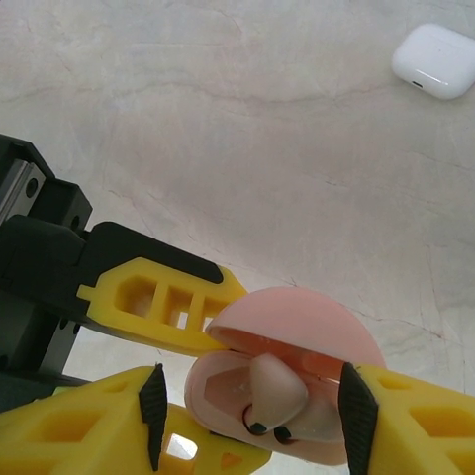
Prompt: am i left of the pink round case @ <295, 317>
Write 1 for yes and 0 for no.
Response: 1

Prompt: What is the distance between the camera and the pink round case @ <295, 317>? Roughly is fine. Don't use digits.
Response: Four inches.

